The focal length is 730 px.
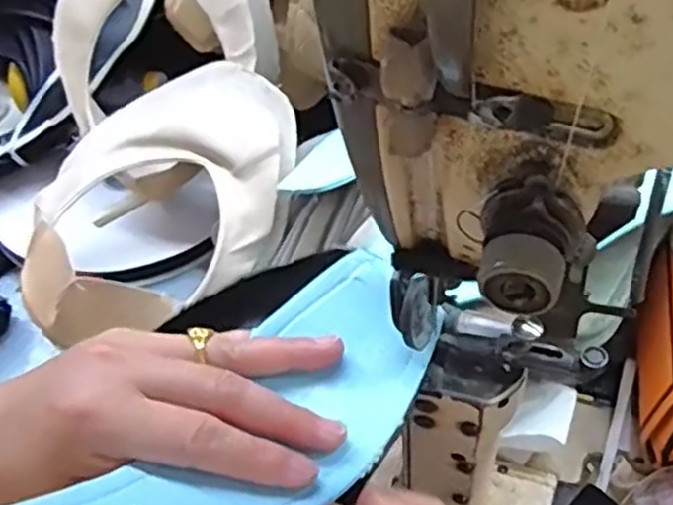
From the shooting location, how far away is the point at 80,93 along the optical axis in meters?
0.567

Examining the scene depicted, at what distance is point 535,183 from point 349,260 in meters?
0.167

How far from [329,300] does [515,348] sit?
8.5 centimetres

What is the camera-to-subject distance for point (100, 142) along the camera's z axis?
0.540 metres

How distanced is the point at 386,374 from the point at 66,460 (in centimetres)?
12.5

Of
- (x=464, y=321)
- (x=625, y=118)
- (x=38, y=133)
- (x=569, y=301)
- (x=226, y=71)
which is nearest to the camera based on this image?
(x=625, y=118)

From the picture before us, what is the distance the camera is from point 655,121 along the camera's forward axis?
0.160m

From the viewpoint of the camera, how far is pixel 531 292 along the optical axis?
169 millimetres

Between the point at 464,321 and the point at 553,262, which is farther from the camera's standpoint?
the point at 464,321

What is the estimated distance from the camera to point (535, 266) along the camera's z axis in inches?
6.52

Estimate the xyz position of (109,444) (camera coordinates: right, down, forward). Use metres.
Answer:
(-0.077, 0.067, 0.259)

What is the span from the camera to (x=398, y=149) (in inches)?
7.26

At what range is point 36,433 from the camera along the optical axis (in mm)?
264

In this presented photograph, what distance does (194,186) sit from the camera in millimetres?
609

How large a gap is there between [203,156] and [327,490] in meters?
0.323

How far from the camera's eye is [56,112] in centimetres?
61.7

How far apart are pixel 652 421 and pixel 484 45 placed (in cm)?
32.3

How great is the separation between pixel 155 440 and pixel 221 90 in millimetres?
338

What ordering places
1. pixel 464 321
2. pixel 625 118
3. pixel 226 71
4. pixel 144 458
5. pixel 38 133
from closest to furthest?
pixel 625 118
pixel 144 458
pixel 464 321
pixel 226 71
pixel 38 133

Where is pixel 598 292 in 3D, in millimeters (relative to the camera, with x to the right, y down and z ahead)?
(168, 25, 448)

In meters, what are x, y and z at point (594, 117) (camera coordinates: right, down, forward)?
(0.061, -0.032, 0.168)

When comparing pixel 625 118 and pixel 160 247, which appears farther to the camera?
pixel 160 247
